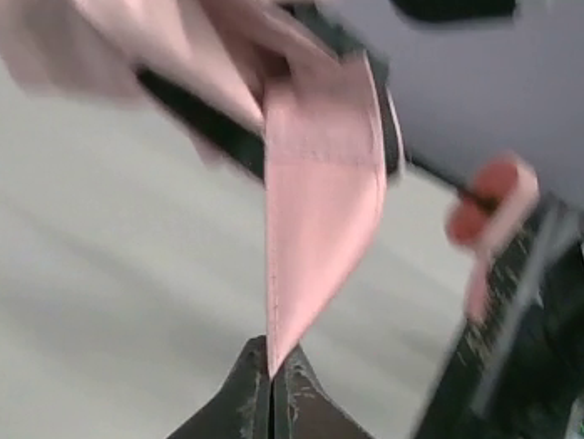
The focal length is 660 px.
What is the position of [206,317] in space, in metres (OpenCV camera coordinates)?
(-0.073, 0.083, 0.549)

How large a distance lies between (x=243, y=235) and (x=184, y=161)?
0.115 meters

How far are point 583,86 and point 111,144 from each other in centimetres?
52.1

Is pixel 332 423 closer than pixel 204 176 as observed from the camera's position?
Yes

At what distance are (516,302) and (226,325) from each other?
12.12 inches

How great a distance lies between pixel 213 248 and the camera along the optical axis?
0.608 meters

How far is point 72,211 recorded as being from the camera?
597mm

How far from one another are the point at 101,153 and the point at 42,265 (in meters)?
0.160

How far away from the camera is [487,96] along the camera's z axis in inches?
31.37

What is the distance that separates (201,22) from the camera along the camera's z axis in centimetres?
16.3

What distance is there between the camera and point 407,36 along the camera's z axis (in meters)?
0.805

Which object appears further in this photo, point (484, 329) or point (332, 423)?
point (484, 329)

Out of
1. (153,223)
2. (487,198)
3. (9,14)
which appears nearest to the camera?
(9,14)

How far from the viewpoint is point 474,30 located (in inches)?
30.18

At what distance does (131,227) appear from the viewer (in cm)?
60.1

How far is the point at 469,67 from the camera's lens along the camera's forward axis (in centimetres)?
79.0

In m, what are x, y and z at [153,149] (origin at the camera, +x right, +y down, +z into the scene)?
(-0.146, -0.073, 0.688)

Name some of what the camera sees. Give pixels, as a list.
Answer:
- umbrella [318,205]
